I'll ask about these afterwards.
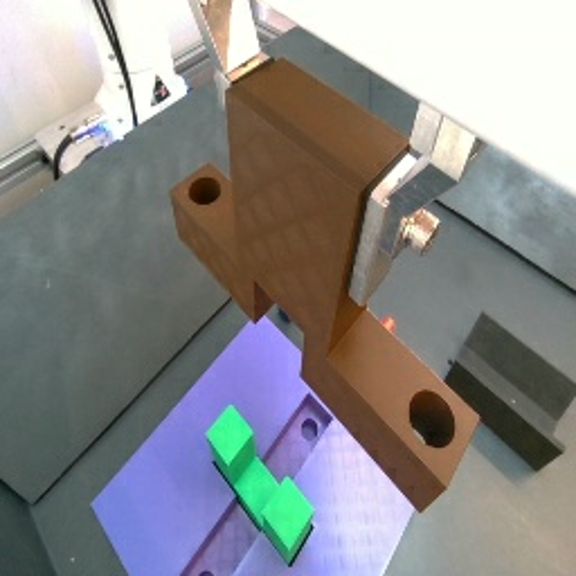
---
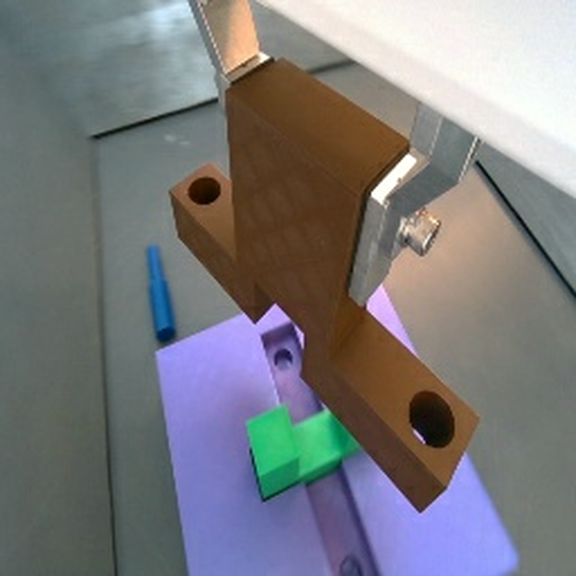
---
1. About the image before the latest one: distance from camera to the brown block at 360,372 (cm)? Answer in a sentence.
The camera is separated from the brown block at 360,372 by 16.3cm.
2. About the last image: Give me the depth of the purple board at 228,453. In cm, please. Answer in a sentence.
From the look of it, the purple board at 228,453 is 29.4cm from the camera.
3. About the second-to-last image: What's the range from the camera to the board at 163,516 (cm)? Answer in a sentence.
From the lens, the board at 163,516 is about 32.6cm away.
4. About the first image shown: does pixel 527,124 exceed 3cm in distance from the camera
Yes.
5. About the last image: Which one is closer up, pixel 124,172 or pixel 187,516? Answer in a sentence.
In the comparison between pixel 124,172 and pixel 187,516, the closer to the camera is pixel 187,516.
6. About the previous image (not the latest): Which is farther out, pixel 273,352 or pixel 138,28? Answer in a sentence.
Comparing pixel 138,28 and pixel 273,352, the more distant object is pixel 138,28.
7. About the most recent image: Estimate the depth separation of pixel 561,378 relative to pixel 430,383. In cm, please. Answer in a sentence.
Taking pixel 430,383 as the reference, pixel 561,378 is farther away by 20.8cm.
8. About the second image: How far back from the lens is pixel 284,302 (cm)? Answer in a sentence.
Pixel 284,302 sits 17.6cm from the camera.
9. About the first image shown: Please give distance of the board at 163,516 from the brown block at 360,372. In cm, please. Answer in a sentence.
The segment joining the board at 163,516 and the brown block at 360,372 has a length of 25.5cm.
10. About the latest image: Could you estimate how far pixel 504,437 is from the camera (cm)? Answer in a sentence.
Seen from the camera, pixel 504,437 lies at a depth of 34.7cm.
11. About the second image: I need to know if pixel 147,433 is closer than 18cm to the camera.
No.
